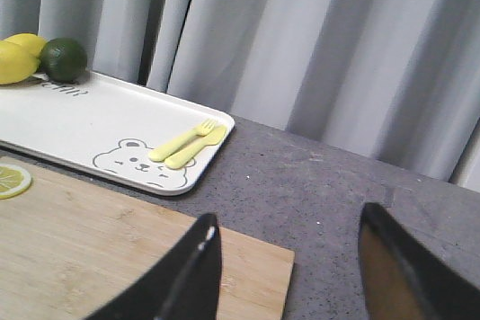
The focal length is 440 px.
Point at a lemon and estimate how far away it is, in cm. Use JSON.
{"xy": [19, 63], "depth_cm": 63.0}
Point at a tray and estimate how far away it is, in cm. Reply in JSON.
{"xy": [99, 125], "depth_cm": 61.0}
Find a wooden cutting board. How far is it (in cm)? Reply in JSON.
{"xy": [78, 240], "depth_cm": 39.2}
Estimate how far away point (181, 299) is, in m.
0.07
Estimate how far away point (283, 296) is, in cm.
39.8
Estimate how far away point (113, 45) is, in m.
0.78
